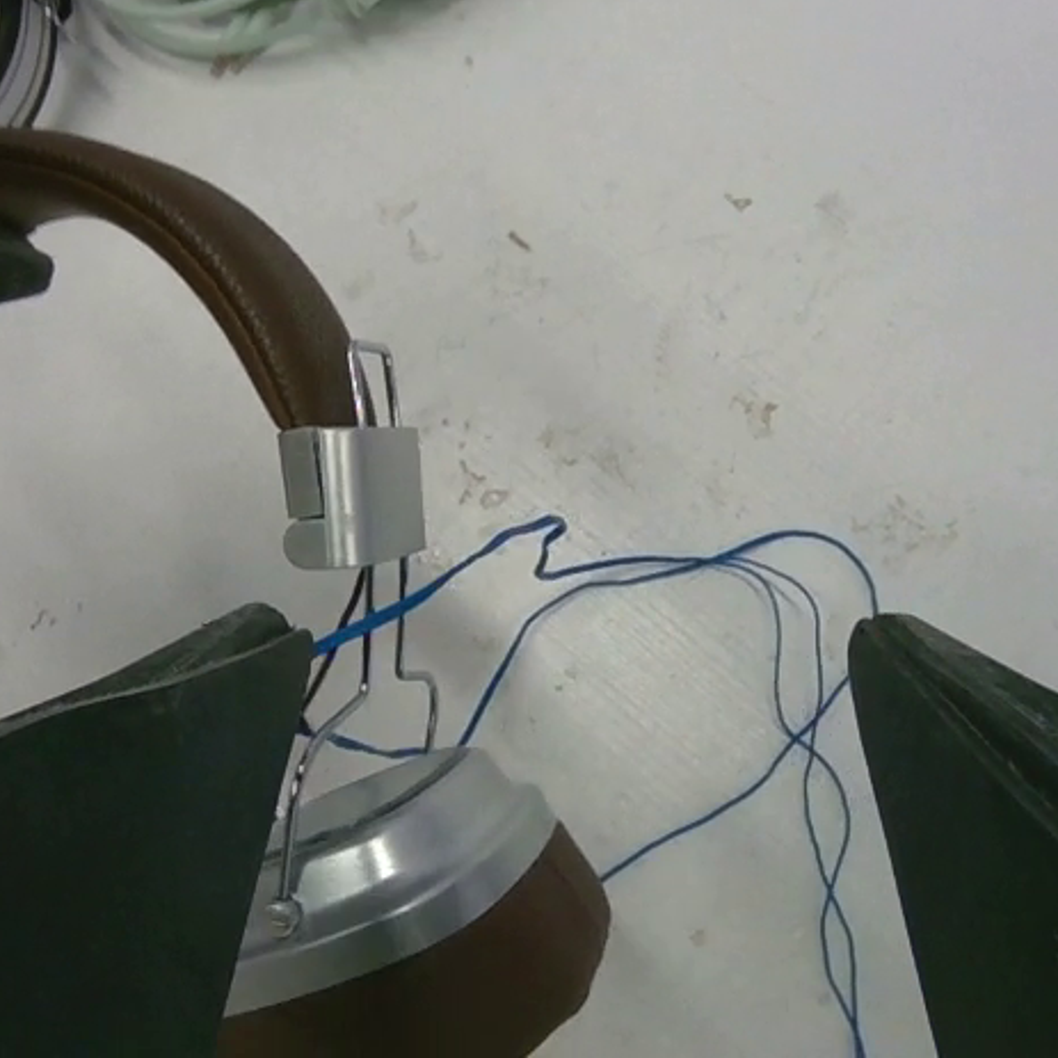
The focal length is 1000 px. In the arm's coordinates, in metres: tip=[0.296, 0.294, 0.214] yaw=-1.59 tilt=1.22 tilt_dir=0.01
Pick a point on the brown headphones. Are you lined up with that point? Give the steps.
Brown headphones: at (469, 995)
Where the gripper would land, going straight down: (632, 763)
Error right in the image: about -0.022 m
Error up in the image: about -0.055 m
Image right, in the arm's axes = (cos(yaw), sin(yaw)) = (cos(-1.59), sin(-1.59)) = (-0.019, -1.000)
Image up, in the arm's axes = (-sin(yaw), cos(yaw)) = (1.000, -0.019)
Move = error right * image right + error up * image up = -0.022 * (-0.019, -1.000) + (-0.055) * (1.000, -0.019) = (-0.055, 0.023) m
Target = tip + move = (0.296, 0.294) + (-0.055, 0.023) = (0.241, 0.317) m
Length of the move = sqrt((-0.055)^2 + 0.023^2) = 0.060 m
Lined up (within 0.02 m)? 0.060 >= 0.02, so no
